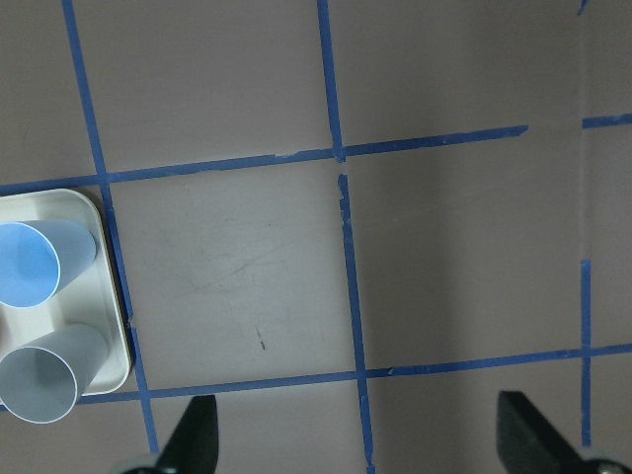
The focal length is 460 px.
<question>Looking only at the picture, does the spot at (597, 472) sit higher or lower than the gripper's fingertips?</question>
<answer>lower</answer>
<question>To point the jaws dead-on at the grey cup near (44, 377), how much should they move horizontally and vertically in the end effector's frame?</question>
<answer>293 millimetres left; 117 millimetres down</answer>
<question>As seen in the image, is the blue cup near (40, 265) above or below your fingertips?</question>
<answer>above</answer>
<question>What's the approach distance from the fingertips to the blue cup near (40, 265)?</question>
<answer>approx. 295 millimetres</answer>
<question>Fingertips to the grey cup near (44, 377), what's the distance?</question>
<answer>approx. 429 millimetres</answer>
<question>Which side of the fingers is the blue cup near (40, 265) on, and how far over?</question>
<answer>292 millimetres left</answer>
